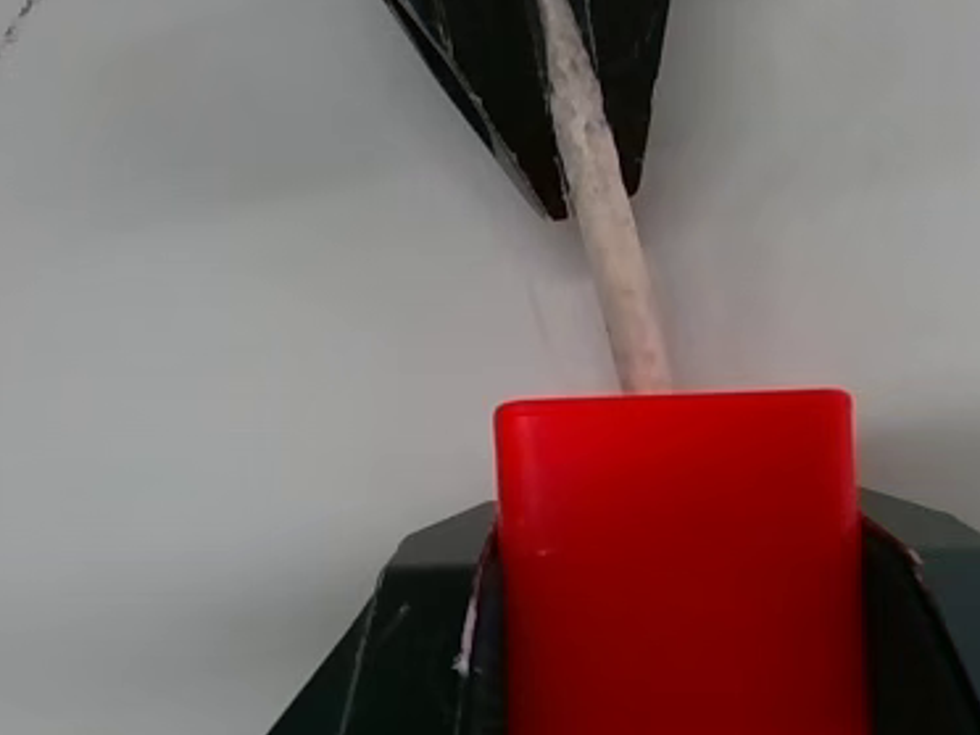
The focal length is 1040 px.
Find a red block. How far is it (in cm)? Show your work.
Pixel: (678, 570)
Edge pixels: (506, 585), (858, 571)
Apparent size = √((858 - 506)² + (585 - 571)²) = 352 px
True size ≈ 2.7 cm
Distance from the camera = focal length × true size / apparent size = 1040 × 2.7 / 352 = 8.0 cm
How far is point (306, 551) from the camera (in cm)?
10.1
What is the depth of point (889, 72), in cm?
10.8
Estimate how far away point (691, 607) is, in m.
0.080
